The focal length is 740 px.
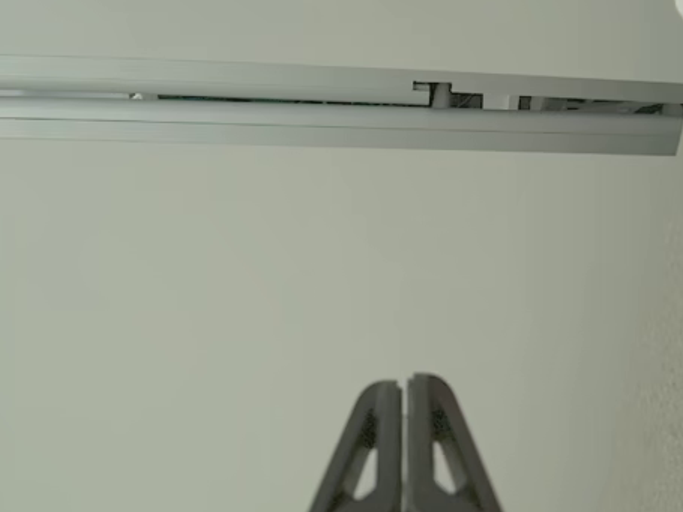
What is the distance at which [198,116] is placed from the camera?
63.0 cm

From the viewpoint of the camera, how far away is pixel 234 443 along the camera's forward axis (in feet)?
2.586

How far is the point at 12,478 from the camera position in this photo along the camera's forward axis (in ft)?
2.686

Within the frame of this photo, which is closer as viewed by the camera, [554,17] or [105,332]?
[554,17]

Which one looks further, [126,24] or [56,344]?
[56,344]

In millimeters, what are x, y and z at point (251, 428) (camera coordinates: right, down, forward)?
(-94, 181, 778)

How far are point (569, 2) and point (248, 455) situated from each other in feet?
1.799

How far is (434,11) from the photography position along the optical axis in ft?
1.954

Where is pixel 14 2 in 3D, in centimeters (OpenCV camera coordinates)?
(-25.8, -20.1, 60.2)

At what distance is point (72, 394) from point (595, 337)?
527 mm

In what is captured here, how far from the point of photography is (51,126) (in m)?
0.638

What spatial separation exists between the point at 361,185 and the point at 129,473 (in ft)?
1.372

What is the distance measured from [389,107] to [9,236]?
1.189 feet

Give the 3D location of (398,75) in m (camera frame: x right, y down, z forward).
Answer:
(0.048, -0.151, 0.619)

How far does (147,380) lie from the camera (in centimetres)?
75.4

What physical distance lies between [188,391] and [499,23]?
0.462 metres

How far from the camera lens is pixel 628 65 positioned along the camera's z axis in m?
0.607

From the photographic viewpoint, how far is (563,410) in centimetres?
75.4

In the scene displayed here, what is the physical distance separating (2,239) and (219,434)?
286 mm

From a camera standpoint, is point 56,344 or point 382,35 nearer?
point 382,35

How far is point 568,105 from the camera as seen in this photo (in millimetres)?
633
